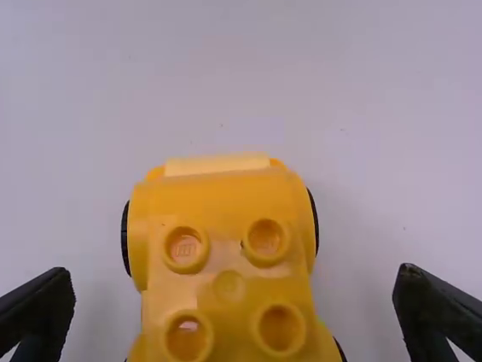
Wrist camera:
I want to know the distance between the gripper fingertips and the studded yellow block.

About 33 millimeters straight-line.

